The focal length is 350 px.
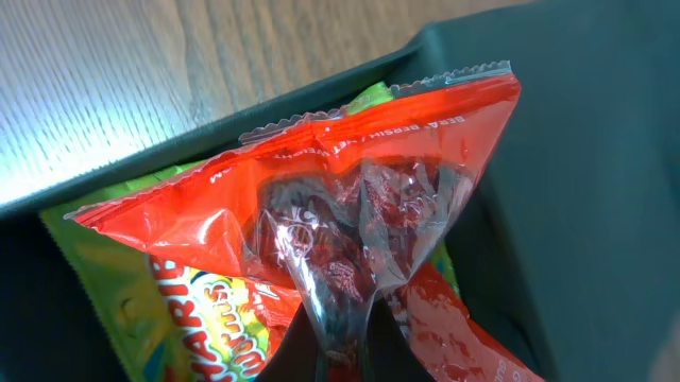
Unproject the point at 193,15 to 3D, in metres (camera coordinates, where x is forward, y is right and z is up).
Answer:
(0.182, -0.076, 0.093)

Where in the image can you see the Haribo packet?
(202, 317)

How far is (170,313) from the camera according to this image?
17.7cm

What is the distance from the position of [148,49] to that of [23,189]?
0.099m

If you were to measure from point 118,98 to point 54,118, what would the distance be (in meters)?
0.034

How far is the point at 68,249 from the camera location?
0.154 m

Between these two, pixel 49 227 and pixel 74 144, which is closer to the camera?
pixel 49 227

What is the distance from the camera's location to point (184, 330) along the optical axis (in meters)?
0.177

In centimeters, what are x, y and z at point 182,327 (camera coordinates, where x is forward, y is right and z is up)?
(17.7, -8.0, -7.1)

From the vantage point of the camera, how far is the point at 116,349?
0.535 ft

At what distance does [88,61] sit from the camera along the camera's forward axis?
7.03 inches

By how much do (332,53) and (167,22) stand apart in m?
0.089

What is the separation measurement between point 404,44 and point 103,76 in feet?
0.538

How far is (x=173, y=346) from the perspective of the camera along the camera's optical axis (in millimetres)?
176

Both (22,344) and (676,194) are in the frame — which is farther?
(676,194)

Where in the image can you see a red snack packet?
(351, 191)

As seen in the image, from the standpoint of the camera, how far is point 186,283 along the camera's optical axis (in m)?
0.171

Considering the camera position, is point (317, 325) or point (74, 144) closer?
point (317, 325)

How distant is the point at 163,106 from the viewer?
7.28 inches
